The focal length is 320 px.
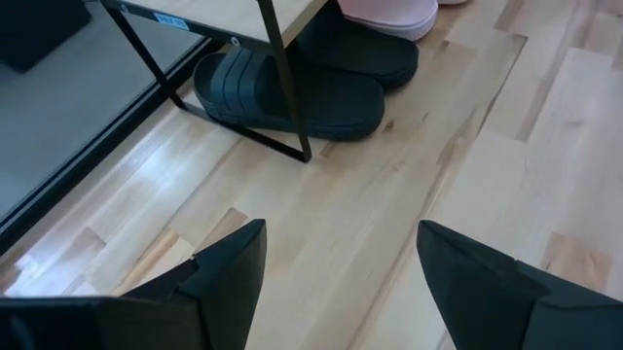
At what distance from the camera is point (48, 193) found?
0.35 m

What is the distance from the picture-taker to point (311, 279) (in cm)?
27.3

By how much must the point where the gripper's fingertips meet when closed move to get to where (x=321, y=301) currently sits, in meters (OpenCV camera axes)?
(-0.004, 0.084, 0.154)

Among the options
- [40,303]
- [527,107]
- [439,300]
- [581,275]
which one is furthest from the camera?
[527,107]

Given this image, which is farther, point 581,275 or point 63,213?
point 63,213

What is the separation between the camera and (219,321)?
6.8 centimetres

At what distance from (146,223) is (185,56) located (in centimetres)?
22.8

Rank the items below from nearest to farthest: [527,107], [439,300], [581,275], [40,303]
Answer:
1. [40,303]
2. [439,300]
3. [581,275]
4. [527,107]

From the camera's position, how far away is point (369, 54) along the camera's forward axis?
0.36 m

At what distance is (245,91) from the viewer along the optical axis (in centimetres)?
32.6

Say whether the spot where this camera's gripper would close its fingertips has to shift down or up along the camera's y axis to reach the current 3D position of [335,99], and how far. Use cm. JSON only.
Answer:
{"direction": "up", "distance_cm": 10.3}

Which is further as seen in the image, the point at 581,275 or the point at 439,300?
the point at 581,275

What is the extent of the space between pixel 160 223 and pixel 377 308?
0.739 ft

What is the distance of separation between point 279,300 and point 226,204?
11.1cm

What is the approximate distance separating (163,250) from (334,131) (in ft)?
0.67

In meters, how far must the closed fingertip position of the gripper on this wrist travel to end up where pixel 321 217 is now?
0.19

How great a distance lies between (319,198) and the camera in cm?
30.9

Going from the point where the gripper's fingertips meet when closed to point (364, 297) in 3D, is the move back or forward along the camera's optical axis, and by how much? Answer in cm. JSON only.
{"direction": "forward", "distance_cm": 15.1}

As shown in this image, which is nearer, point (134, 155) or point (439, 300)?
point (439, 300)

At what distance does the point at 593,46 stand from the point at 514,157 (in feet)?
0.63

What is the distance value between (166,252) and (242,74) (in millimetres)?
195

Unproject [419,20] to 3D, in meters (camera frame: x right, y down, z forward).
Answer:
(0.127, -0.190, 0.378)

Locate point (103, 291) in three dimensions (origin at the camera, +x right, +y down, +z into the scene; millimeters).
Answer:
(-197, 106, 291)

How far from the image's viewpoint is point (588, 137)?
0.996ft

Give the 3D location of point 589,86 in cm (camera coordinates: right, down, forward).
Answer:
(29.4, -9.9, 33.3)

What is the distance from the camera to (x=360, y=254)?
0.912ft

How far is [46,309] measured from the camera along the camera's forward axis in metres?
0.04
